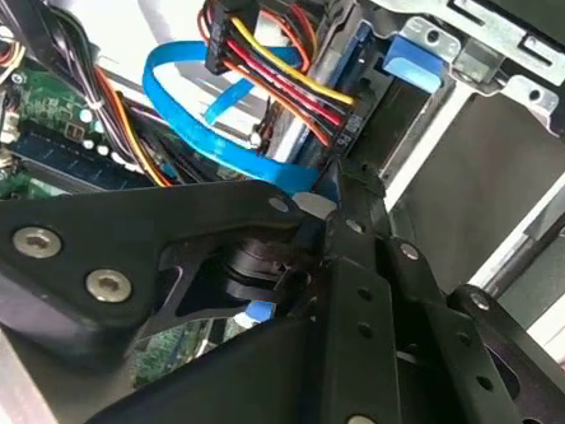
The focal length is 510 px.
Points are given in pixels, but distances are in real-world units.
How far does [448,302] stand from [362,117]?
62 mm

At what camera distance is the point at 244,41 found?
15.4 centimetres

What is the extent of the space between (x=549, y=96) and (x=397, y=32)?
4.9cm

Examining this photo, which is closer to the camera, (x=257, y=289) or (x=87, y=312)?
(x=87, y=312)

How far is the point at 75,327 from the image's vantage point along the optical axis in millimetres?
70

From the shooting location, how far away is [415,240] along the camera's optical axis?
283 mm

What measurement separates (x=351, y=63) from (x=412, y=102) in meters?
0.02

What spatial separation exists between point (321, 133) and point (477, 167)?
120mm

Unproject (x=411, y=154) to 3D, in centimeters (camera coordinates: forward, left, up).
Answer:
(16.2, -4.2, 1.9)

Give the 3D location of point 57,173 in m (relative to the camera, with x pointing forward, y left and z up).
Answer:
(0.306, 0.132, 0.023)

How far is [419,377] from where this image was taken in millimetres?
92

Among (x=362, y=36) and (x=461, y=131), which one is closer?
(x=362, y=36)

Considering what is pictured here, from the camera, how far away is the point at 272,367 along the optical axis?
0.259 ft

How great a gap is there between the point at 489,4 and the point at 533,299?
0.10m

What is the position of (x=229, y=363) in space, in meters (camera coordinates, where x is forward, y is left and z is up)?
(0.077, 0.008, -0.023)

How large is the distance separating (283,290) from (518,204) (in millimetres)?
105

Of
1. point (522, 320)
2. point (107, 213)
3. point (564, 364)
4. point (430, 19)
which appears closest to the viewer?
point (107, 213)

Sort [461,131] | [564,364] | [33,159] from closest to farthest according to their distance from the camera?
1. [461,131]
2. [33,159]
3. [564,364]

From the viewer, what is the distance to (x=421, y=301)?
107mm

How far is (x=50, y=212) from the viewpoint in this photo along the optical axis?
0.274 feet

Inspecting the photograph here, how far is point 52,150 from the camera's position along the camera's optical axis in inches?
12.26

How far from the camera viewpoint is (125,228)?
0.09m

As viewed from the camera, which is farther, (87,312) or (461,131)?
(461,131)
